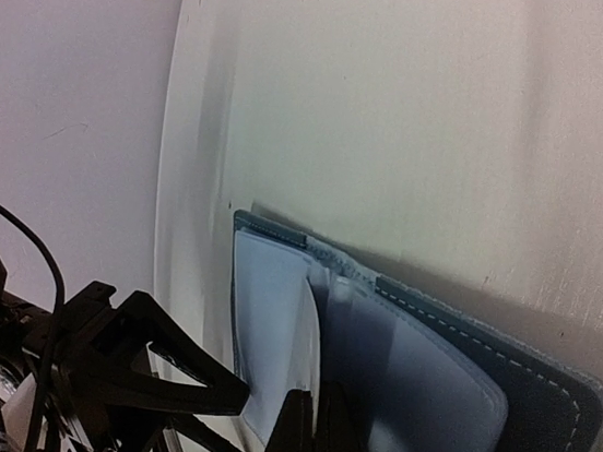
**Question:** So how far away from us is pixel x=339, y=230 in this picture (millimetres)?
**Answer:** 112

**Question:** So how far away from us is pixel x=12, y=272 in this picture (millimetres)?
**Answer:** 429

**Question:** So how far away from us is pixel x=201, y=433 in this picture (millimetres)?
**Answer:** 191

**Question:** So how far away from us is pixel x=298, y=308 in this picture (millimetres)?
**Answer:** 126

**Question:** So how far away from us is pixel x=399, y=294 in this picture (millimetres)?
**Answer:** 87

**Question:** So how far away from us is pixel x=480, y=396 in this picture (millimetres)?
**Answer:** 63

